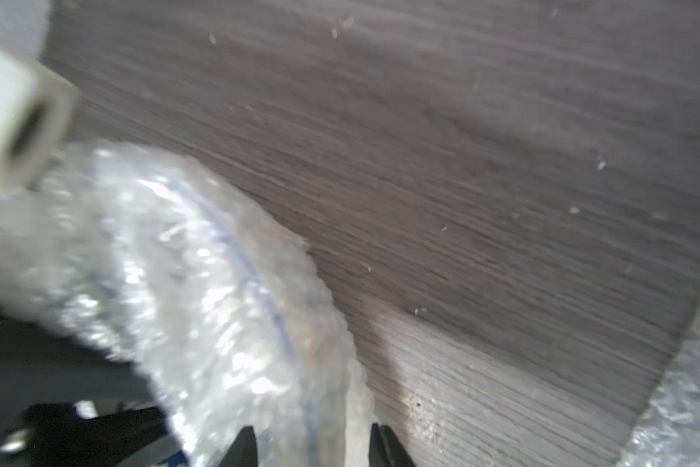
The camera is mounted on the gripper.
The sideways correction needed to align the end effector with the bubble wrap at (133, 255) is 5 cm to the left.
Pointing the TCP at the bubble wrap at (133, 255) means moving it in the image up.
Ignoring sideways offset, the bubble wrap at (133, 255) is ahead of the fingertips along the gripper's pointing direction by 2 cm.
